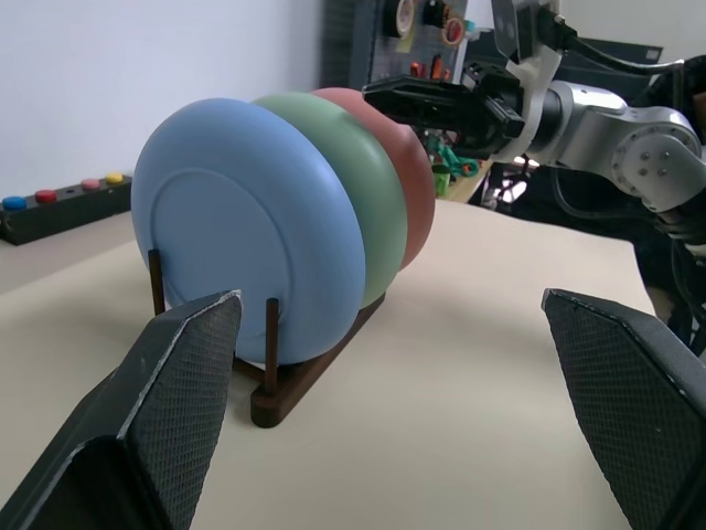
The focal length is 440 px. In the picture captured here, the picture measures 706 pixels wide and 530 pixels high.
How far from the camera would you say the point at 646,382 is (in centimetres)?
6.7

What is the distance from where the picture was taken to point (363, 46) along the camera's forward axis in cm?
89.2

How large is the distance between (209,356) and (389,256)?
20.8 centimetres

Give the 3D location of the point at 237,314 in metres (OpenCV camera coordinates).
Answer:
(-0.025, 0.010, 0.097)

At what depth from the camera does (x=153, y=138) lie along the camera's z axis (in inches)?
9.82

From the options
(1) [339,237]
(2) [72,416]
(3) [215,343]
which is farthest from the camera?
(1) [339,237]

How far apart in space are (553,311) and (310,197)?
15.4cm

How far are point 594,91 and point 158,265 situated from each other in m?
0.326

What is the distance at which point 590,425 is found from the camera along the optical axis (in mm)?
82

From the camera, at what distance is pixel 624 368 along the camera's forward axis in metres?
0.072

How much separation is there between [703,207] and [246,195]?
0.297m

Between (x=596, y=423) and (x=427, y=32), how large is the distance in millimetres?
1081

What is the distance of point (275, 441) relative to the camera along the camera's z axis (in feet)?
0.862

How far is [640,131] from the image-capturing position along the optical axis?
0.944ft

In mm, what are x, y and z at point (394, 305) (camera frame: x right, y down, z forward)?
(40, 34, 409)

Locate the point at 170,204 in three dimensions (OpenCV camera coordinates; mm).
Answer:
(-107, -38, 256)

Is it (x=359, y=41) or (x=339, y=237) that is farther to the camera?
(x=359, y=41)

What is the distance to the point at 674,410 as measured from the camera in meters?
0.061

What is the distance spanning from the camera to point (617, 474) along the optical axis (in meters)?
0.074

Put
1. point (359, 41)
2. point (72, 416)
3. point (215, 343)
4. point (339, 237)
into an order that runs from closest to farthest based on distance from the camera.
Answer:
point (72, 416) → point (215, 343) → point (339, 237) → point (359, 41)

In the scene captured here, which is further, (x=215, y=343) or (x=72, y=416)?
(x=215, y=343)

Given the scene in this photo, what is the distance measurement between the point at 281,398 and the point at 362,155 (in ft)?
0.520

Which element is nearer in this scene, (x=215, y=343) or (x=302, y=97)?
(x=215, y=343)
